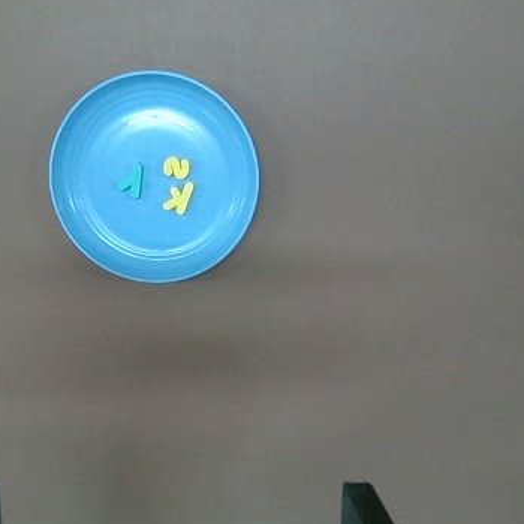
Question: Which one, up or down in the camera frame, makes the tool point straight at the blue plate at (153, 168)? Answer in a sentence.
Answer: In the camera picture, the vertical way to aim at the blue plate at (153, 168) is up.

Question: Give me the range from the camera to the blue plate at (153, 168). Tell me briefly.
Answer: The depth of the blue plate at (153, 168) is 22.1 inches.

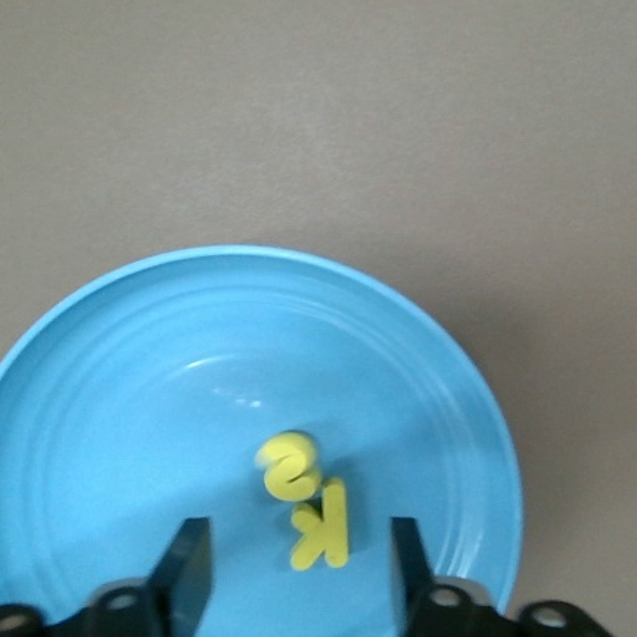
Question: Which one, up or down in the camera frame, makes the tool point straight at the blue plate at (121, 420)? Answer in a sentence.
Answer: In the camera picture, the vertical way to aim at the blue plate is up.

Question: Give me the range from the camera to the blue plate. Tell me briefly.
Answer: The depth of the blue plate is 8.3 inches.

